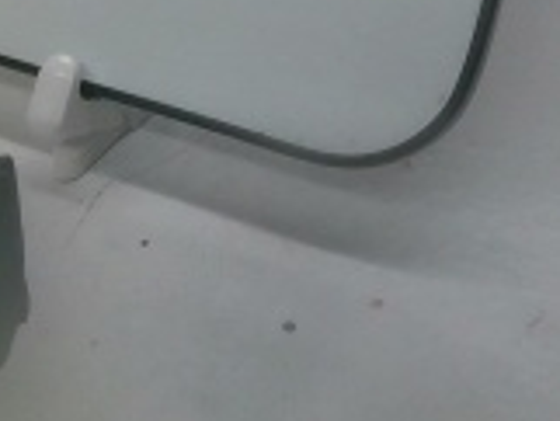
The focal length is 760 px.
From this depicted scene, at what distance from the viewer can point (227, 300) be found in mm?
187

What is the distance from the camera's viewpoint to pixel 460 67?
169mm

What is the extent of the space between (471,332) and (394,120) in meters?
0.052

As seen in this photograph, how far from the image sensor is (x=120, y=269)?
195mm

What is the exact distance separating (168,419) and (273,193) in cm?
7.0

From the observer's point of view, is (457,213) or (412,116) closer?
(412,116)

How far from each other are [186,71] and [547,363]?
112 mm

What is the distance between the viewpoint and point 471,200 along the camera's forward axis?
20.6 cm

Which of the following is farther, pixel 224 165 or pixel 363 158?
pixel 224 165

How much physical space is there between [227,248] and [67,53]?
71mm

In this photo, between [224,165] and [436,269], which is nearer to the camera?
[436,269]

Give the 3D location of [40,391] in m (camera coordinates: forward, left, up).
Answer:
(0.173, 0.053, -0.040)

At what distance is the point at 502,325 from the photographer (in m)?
0.178

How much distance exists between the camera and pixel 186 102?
19.5cm

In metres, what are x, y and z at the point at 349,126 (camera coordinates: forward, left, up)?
(0.180, -0.017, 0.020)

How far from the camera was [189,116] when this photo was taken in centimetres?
19.5

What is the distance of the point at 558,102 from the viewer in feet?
0.762

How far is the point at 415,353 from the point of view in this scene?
0.174 meters

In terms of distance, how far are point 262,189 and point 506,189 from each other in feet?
0.220

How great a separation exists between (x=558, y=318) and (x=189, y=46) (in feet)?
0.367

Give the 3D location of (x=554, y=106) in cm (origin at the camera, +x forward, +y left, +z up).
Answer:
(23.1, -8.5, 3.2)
